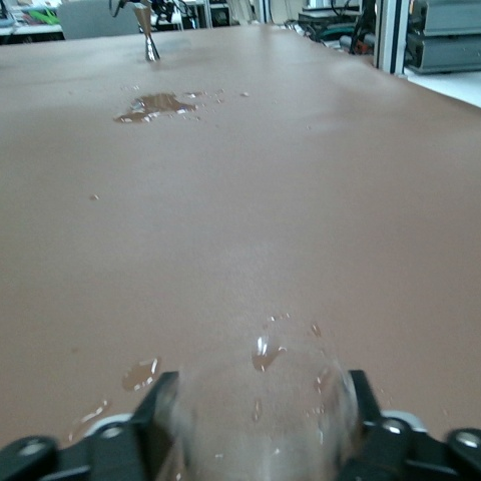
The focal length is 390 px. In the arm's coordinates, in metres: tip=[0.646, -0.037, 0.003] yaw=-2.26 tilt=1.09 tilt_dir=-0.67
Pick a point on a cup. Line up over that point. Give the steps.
Cup: pixel (259, 406)
Spot straight below the gripper: (267, 405)
Error right in the image ≈ -0.004 m
Error up in the image ≈ 0.000 m
Image right, in the arm's axes = (cos(yaw), sin(yaw)) = (cos(-2.26), sin(-2.26)) = (-0.636, -0.772)
Image up, in the arm's axes = (-sin(yaw), cos(yaw)) = (0.772, -0.636)
Move = error right × image right + error up × image up = -0.004 × (-0.636, -0.772) + 0.000 × (0.772, -0.636) = (0.003, 0.003) m
Target = tip + move = (0.646, -0.037) + (0.003, 0.003) = (0.649, -0.034) m
Distance to move = √(0.003² + 0.003²) = 0.004 m
Already lined up (within 0.02 m)? 0.004 < 0.02, so yes
